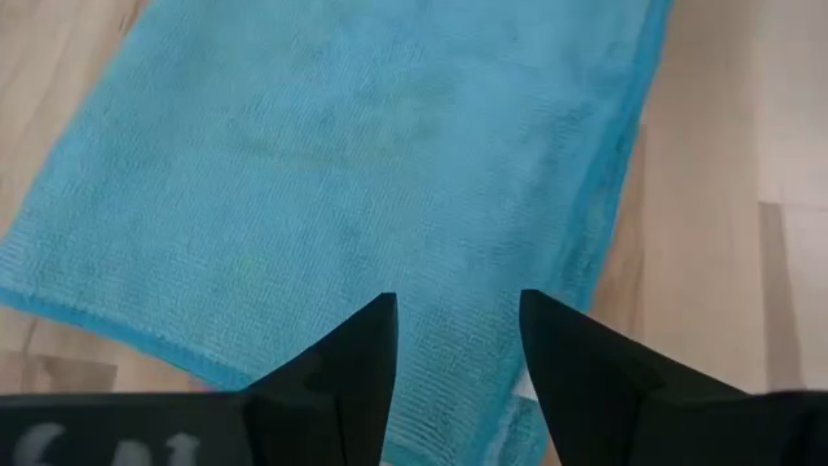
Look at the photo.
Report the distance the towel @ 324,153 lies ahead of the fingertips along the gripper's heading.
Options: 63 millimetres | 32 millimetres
63 millimetres
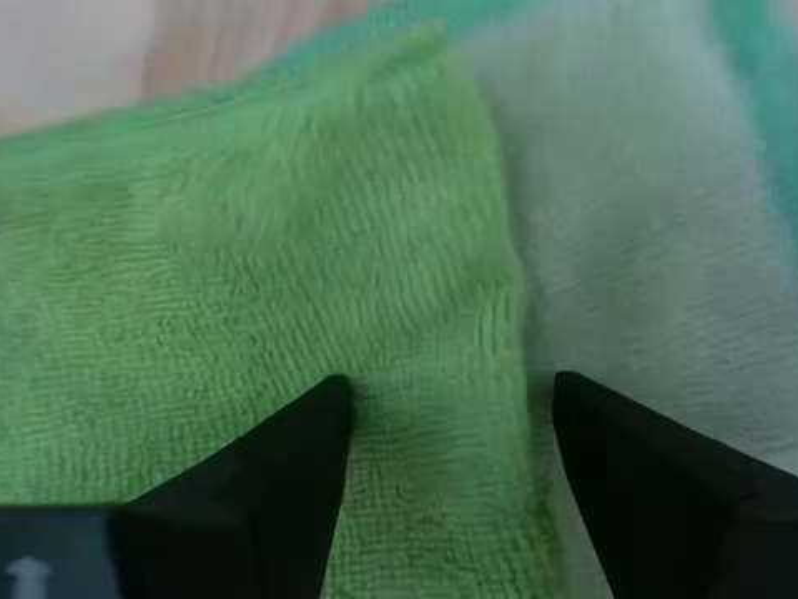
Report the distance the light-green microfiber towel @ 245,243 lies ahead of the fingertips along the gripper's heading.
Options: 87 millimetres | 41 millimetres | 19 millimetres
19 millimetres
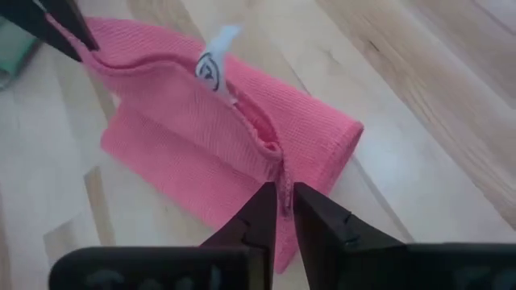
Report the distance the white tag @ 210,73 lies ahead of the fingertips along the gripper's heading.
21 millimetres
